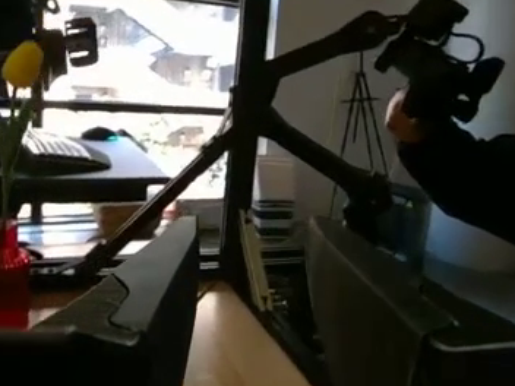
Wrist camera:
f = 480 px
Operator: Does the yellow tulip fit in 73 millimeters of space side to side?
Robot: Yes.
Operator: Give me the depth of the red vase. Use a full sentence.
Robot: The depth of the red vase is 525 millimeters.
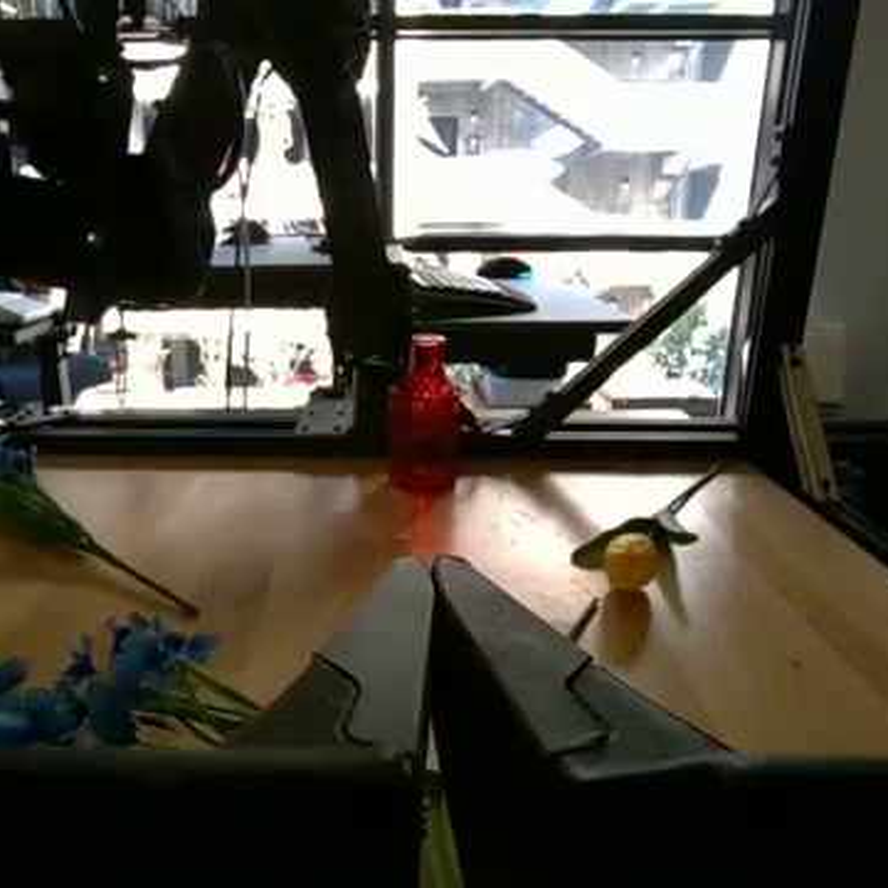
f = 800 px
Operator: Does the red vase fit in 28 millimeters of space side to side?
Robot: No.
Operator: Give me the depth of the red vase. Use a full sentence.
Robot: The depth of the red vase is 677 millimeters.
